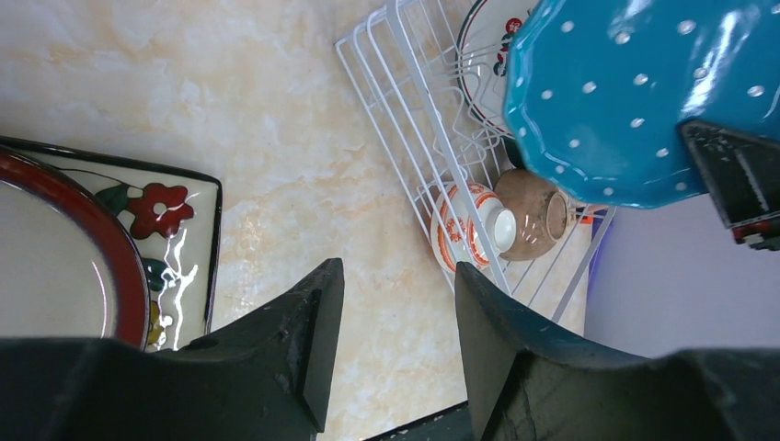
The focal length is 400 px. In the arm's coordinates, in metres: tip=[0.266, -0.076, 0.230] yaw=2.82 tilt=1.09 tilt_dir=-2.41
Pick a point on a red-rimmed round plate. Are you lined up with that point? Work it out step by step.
Red-rimmed round plate: at (74, 294)
Spot straight below the gripper: (214, 247)
Error right in the picture ≈ -0.081 m
Error up in the picture ≈ -0.025 m
Picture right, in the arm's axes = (cos(yaw), sin(yaw)) = (cos(2.82), sin(2.82)) = (-0.949, 0.316)
Picture up, in the arm's axes = (-sin(yaw), cos(yaw)) = (-0.316, -0.949)
Move = error right × picture right + error up × picture up = -0.081 × (-0.949, 0.316) + (-0.025) × (-0.316, -0.949) = (0.085, -0.002) m
Target = tip + move = (0.266, -0.076) + (0.085, -0.002) = (0.351, -0.078) m
Length of the move = √(0.085² + (-0.002)²) = 0.085 m
Lined up (within 0.02 m)? 0.085 ≥ 0.02, so no
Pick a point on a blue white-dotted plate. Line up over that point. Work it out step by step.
Blue white-dotted plate: at (626, 66)
Spot straight below the gripper: (214, 247)
Error right in the picture ≈ 0.204 m
Error up in the picture ≈ 0.130 m
Picture right, in the arm's axes = (cos(yaw), sin(yaw)) = (cos(2.82), sin(2.82)) = (-0.949, 0.316)
Picture up, in the arm's axes = (-sin(yaw), cos(yaw)) = (-0.316, -0.949)
Move = error right × picture right + error up × picture up = 0.204 × (-0.949, 0.316) + 0.130 × (-0.316, -0.949) = (-0.235, -0.059) m
Target = tip + move = (0.266, -0.076) + (-0.235, -0.059) = (0.031, -0.135) m
Length of the move = √((-0.235)² + (-0.059)²) = 0.242 m
Lined up to begin with (within 0.02 m)? 0.242 ≥ 0.02, so no
